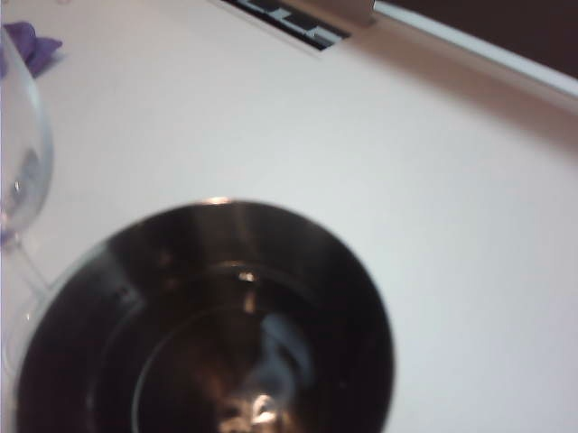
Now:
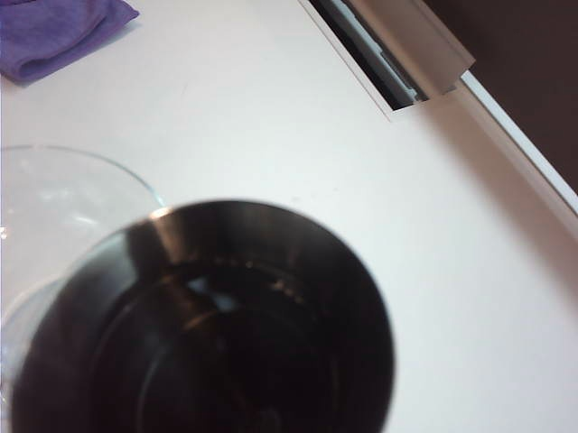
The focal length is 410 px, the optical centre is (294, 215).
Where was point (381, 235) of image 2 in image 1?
[333, 144]
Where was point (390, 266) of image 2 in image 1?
[349, 164]
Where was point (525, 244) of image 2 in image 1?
[486, 113]
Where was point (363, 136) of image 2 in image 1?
[295, 76]
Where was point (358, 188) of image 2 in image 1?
[300, 115]
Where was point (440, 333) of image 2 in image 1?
[417, 204]
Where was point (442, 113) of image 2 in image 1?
[369, 40]
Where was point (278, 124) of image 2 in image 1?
[209, 89]
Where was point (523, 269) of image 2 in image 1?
[491, 133]
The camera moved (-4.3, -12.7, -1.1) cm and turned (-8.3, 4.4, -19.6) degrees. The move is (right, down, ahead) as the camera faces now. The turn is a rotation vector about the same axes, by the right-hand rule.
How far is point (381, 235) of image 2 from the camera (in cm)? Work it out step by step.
Match in image 1: (333, 144)
Lens distortion: small
With the camera's turn undone = (333, 144) rotated by (8.3, -4.4, 19.6) degrees = (335, 95)
Shift in y = 95 - 235 = -140 px
Pixels from centre = 95 - 215 = -120 px
Depth = (focal length · move down - pixels from centre · move ahead) / shift = (410 · (-12.7) - (-120) · (-1.1)) / (-140) = (-5207 - 132) / (-140) = -5339 / (-140) = 38.1 cm
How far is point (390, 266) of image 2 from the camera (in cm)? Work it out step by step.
Match in image 1: (349, 164)
Lens distortion: small
With the camera's turn undone = (349, 164) rotated by (8.3, -4.4, 19.6) degrees = (343, 121)
Shift in y = 121 - 266 = -145 px
Pixels from centre = 121 - 215 = -94 px
Depth = (focal length · move down - pixels from centre · move ahead) / shift = (410 · (-12.7) - (-94) · (-1.1)) / (-145) = (-5207 - 103.4) / (-145) = -5310.4 / (-145) = 36.6 cm
